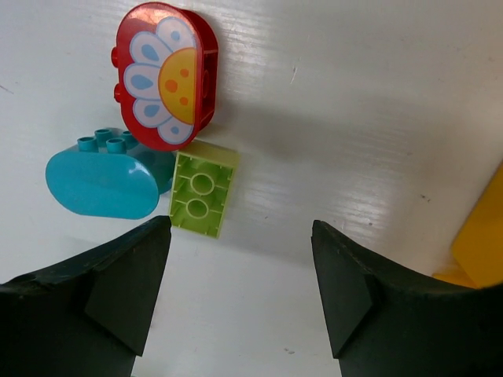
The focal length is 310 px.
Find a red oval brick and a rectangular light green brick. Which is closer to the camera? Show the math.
Red oval brick: pixel (165, 75), depth ~ 13.5 cm
Rectangular light green brick: pixel (202, 192), depth ~ 16.8 cm
Compare the depths: 13.5 < 16.8
Closer: red oval brick
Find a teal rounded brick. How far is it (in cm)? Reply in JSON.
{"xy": [100, 182], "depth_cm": 16.2}
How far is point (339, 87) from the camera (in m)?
0.16
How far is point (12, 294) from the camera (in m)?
0.05
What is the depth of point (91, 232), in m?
0.22
